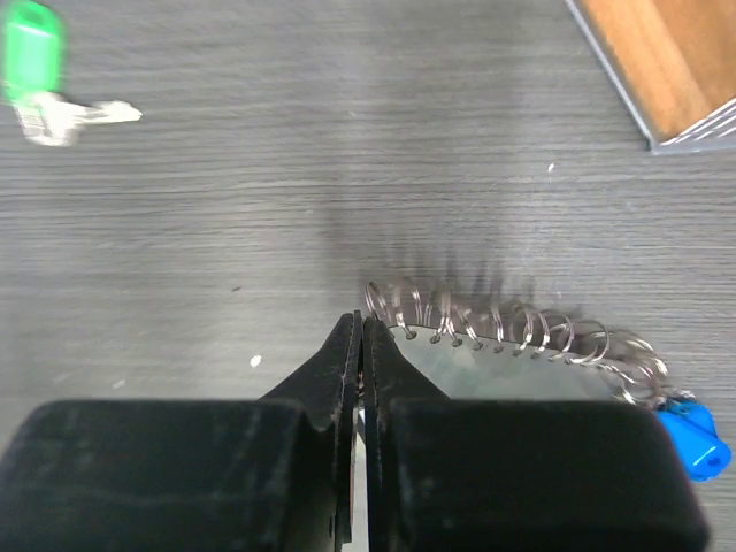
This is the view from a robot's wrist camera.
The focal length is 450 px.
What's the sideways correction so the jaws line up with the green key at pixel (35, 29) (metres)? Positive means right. -0.150
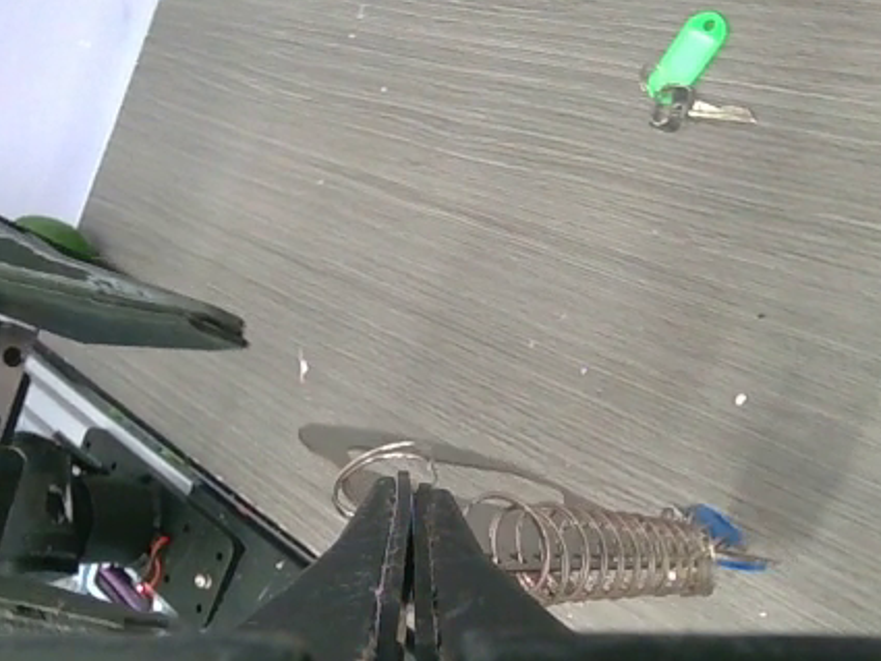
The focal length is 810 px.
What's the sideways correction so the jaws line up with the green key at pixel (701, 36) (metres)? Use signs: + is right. +0.139
